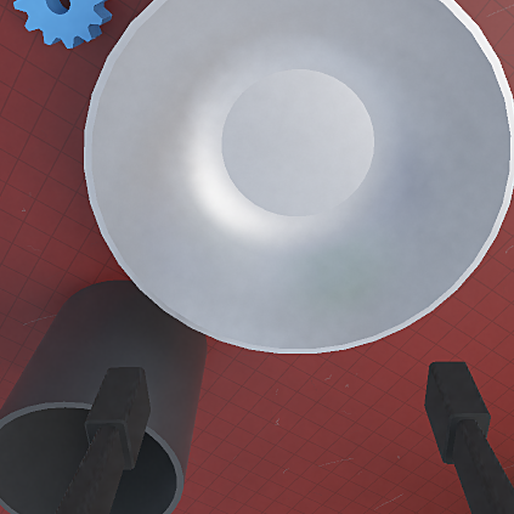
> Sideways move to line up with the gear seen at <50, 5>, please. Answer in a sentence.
Measured sideways from the fingers, the position of the gear seen at <50, 5> is 9.6 cm to the left.
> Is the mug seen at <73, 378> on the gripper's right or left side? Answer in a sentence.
The mug seen at <73, 378> is positioned to the gripper's left.
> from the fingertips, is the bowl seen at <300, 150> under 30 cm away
Yes.
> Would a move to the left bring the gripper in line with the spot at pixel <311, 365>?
No.
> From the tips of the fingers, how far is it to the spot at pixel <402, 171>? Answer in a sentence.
The spot at pixel <402, 171> lies roughly 16.0 cm from the fingertips.
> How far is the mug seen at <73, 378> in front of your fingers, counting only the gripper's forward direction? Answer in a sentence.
The approach depth from the fingertips to the mug seen at <73, 378> is about 8.1 cm.
